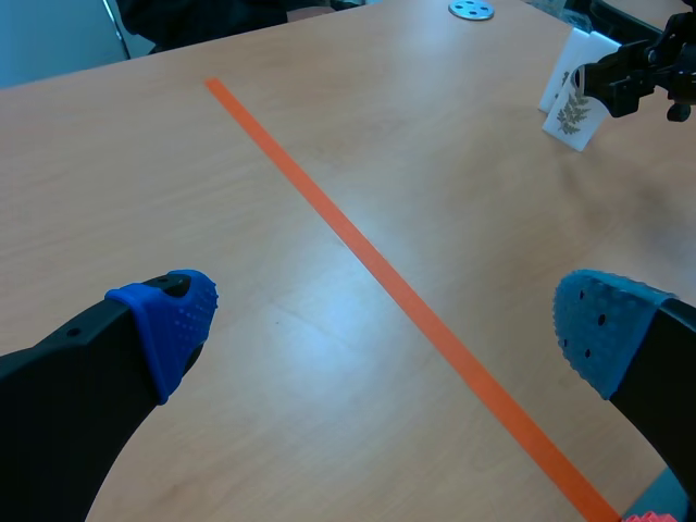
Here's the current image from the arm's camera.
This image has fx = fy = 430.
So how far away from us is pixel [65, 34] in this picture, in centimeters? 88.6 centimeters
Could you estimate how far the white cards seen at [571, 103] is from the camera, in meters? 0.485 meters
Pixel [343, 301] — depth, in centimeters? 34.9 centimeters
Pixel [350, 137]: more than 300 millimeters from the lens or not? Yes
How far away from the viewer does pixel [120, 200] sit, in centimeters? 39.6 centimeters
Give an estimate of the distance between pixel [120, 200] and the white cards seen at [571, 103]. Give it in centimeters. 49.2 centimeters
